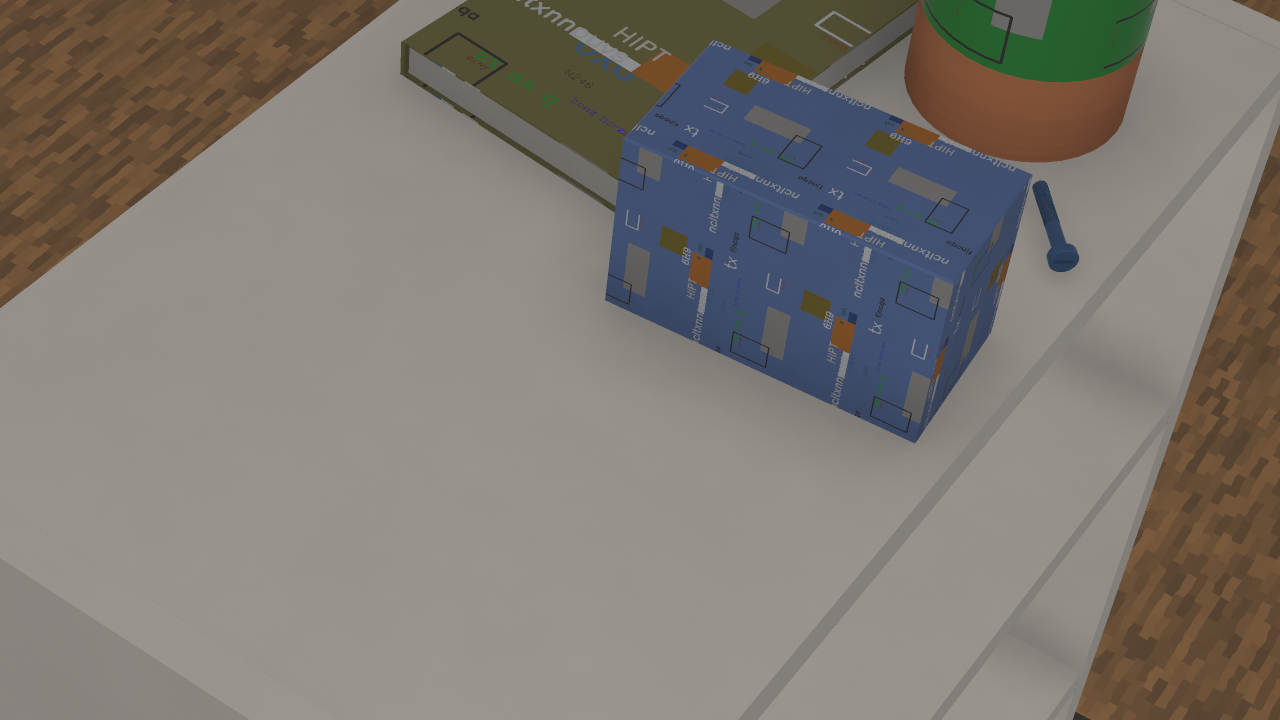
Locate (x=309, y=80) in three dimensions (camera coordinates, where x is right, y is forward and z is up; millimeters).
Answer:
(-126, 1002, 106)

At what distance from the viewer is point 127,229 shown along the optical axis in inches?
36.87

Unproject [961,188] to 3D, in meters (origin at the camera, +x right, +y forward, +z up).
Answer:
(0.107, 0.875, 0.057)

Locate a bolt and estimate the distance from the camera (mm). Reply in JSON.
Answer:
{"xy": [1059, 249], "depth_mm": 957}

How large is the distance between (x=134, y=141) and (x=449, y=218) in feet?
6.749

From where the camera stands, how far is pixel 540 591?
0.839m

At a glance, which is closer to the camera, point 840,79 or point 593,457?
point 593,457

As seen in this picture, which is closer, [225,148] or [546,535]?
[546,535]

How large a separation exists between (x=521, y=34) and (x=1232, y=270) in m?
2.078

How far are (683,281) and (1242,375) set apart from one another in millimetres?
2039

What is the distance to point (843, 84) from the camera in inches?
40.50

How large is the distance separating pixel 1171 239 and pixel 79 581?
0.543 metres

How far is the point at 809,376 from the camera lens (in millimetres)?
903

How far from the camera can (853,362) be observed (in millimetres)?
888

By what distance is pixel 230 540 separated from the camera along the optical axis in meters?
0.842

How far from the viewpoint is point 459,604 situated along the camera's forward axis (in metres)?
0.832

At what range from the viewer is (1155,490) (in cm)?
271.3

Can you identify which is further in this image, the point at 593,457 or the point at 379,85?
the point at 379,85
